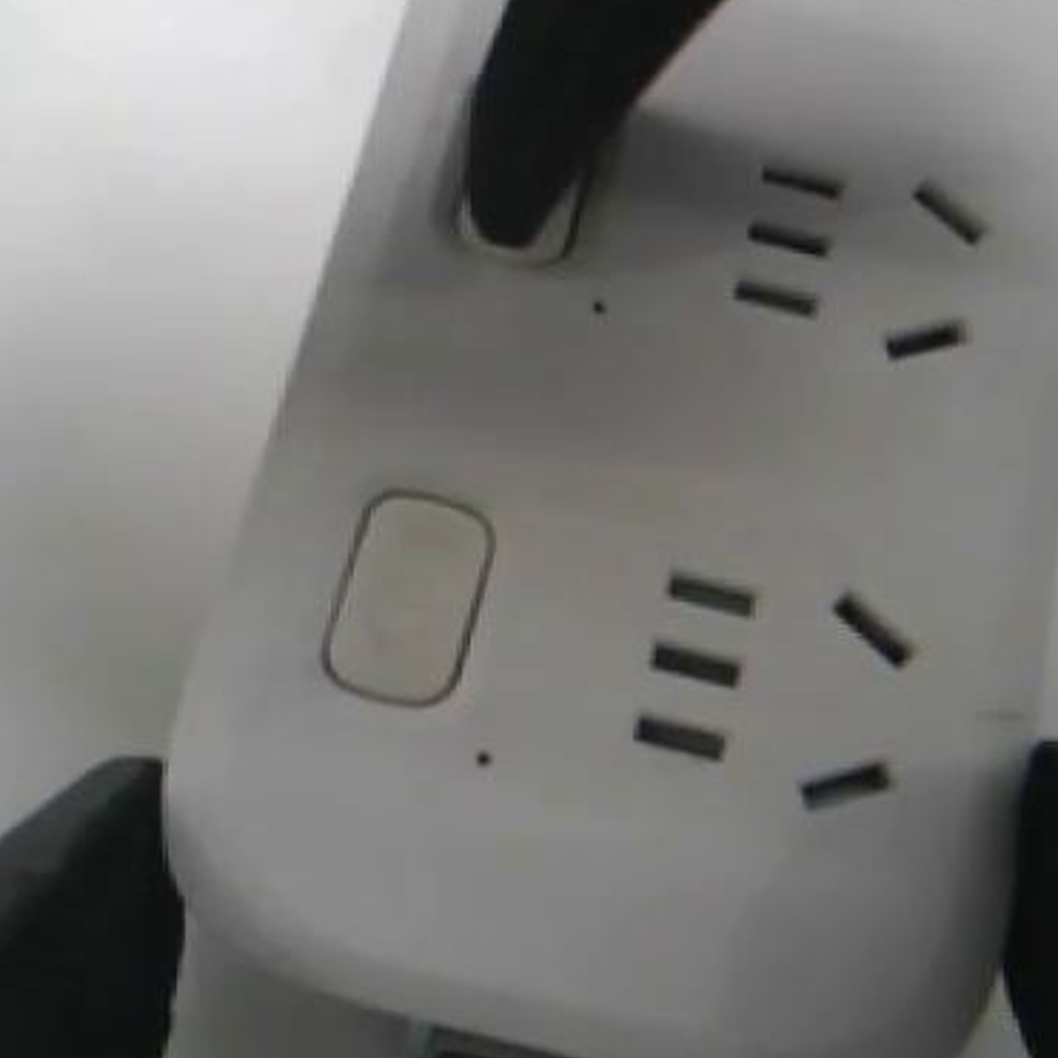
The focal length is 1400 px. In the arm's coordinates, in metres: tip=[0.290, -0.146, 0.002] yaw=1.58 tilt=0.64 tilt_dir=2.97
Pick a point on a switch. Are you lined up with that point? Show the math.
Switch: pixel (400, 628)
Going straight down, the gripper lands at: (602, 909)
Gap right in the image ≈ -0.018 m
Gap up in the image ≈ 0.021 m
Image right, in the arm's axes = (cos(yaw), sin(yaw)) = (cos(1.58), sin(1.58)) = (-0.009, 1.000)
Image up, in the arm's axes = (-sin(yaw), cos(yaw)) = (-1.000, -0.009)
Move = gap right × image right + gap up × image up = -0.018 × (-0.009, 1.000) + 0.021 × (-1.000, -0.009) = (-0.021, -0.018) m
Goal = tip + move = (0.290, -0.146) + (-0.021, -0.018) = (0.269, -0.164) m
Distance to move = √((-0.021)² + (-0.018)²) = 0.028 m
Lined up (within 0.02 m)? 0.028 ≥ 0.02, so no
